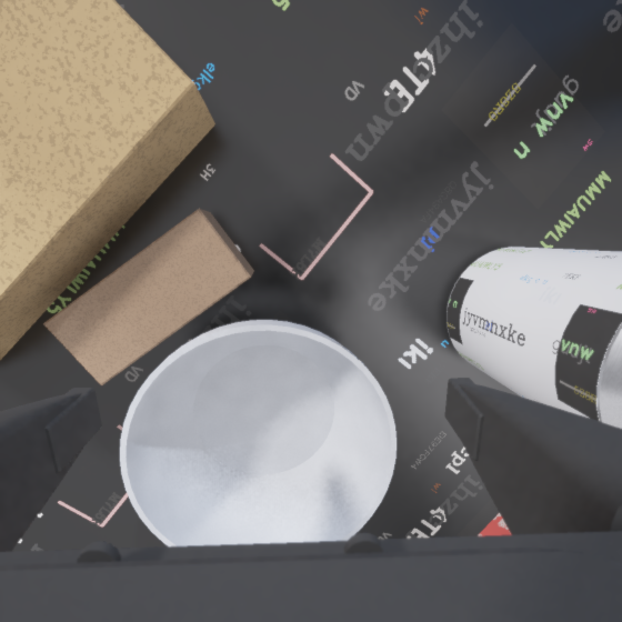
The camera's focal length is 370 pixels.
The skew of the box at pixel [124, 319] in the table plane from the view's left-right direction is 35°.
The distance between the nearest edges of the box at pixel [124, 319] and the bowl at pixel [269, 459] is 8 mm.
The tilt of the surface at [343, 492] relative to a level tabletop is 69°.
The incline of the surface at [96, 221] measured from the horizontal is 90°.
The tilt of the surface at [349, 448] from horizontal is 54°.
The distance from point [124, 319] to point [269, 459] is 114 mm.
